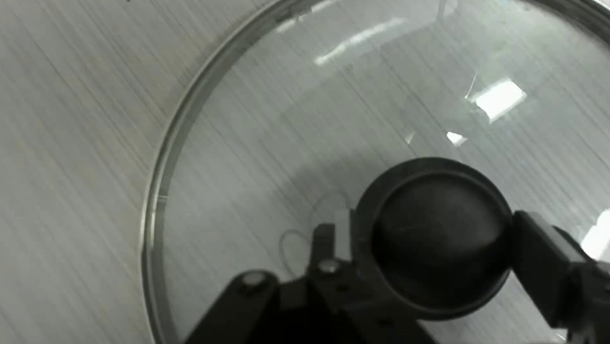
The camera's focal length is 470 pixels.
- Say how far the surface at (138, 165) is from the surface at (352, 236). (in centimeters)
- 12.7 centimetres
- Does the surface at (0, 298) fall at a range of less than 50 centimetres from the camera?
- Yes
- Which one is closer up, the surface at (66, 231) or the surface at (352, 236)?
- The surface at (352, 236)
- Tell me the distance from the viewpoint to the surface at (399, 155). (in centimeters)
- 20.7 centimetres
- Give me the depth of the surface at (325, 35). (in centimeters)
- 22.0 centimetres
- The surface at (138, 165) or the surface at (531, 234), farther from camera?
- The surface at (138, 165)
